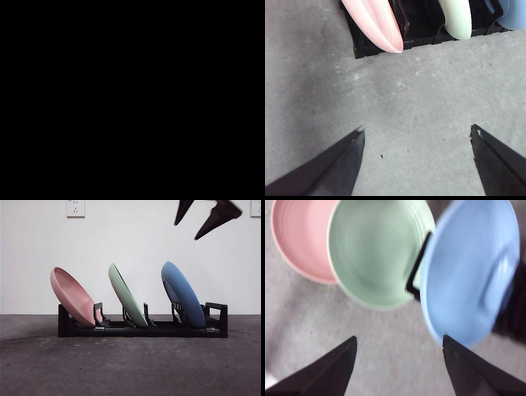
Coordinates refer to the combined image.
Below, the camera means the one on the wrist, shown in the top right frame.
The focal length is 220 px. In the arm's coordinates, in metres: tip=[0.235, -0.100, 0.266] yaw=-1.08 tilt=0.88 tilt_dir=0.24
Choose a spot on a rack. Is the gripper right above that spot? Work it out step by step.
Rack: pixel (419, 16)
Spot straight below the gripper: (372, 173)
Gap right in the image ≈ 0.067 m
Gap up in the image ≈ 0.299 m
Image right, in the arm's axes = (cos(yaw), sin(yaw)) = (cos(-1.08), sin(-1.08)) = (0.471, -0.882)
Image up, in the arm's axes = (-sin(yaw), cos(yaw)) = (0.882, 0.471)
Move = gap right · image right + gap up · image up = 0.067 · (0.471, -0.882) + 0.299 · (0.882, 0.471) = (0.295, 0.082) m
New position = tip + move = (0.235, -0.100) + (0.295, 0.082) = (0.530, -0.018) m
Length of the move = √(0.295² + 0.082²) = 0.306 m
Lined up (within 0.02 m)? 0.306 ≥ 0.02, so no
